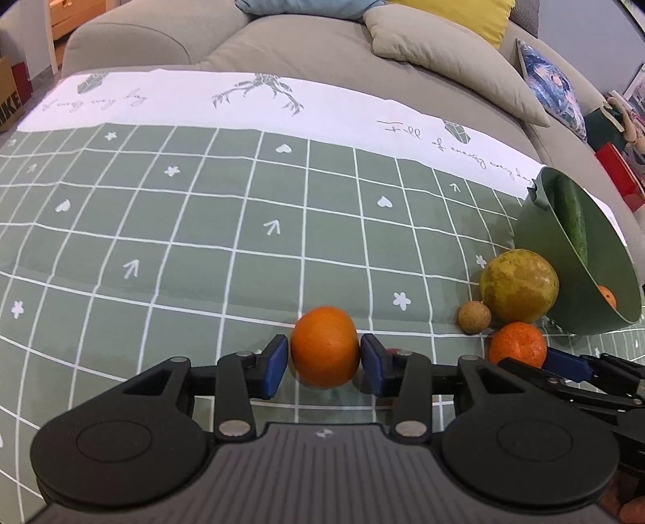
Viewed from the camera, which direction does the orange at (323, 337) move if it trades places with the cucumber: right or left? right
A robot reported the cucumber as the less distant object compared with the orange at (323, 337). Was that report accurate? no
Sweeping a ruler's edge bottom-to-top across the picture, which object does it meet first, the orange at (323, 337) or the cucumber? the orange
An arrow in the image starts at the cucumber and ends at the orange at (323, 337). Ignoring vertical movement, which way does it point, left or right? left
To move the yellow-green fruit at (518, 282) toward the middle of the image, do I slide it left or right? left
